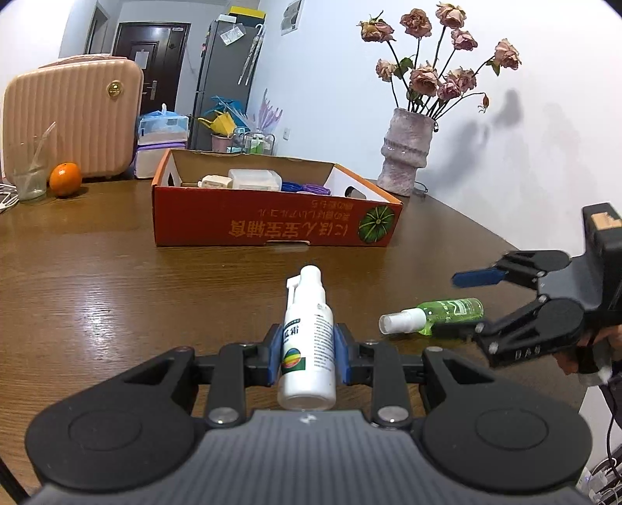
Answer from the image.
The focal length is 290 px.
the brown wooden table near 96,295-the white spray bottle near 308,342 closer to camera: the white spray bottle
the red cardboard box near 272,223 camera range: 334 mm
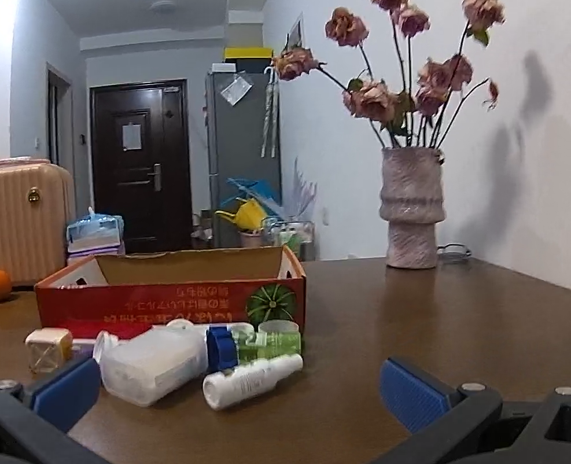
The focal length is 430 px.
the red box near 170,297-the point at 494,261 closer to camera: the red box near 170,297
the point at 260,452 camera range: 268 mm
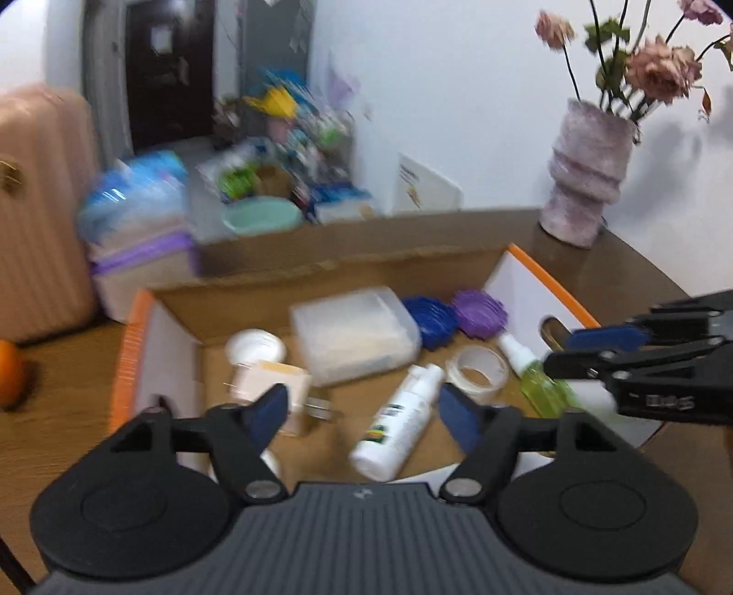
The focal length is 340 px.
the green spray bottle near 538,384-the point at 429,206 closer to camera: the green spray bottle near 538,384
the white spray bottle near 398,421 camera range: 201 mm
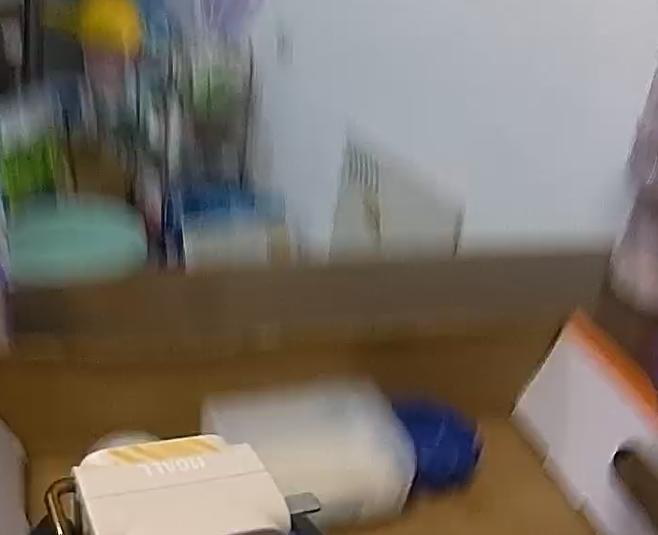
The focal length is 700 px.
the point at 416,155-the point at 233,265 closer to camera: the point at 233,265
the point at 421,196 camera range: 1327 mm
